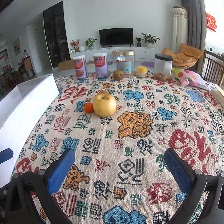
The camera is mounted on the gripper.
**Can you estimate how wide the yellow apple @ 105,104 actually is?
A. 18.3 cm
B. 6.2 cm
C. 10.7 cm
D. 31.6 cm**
B

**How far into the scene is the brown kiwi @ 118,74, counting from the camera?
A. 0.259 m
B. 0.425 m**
B

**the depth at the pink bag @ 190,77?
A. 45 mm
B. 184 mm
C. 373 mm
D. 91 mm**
C

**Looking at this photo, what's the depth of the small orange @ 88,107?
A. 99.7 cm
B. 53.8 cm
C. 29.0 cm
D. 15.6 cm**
C

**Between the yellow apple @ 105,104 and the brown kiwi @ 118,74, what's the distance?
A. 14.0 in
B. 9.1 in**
B

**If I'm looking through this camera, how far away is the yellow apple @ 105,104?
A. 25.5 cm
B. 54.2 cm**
A

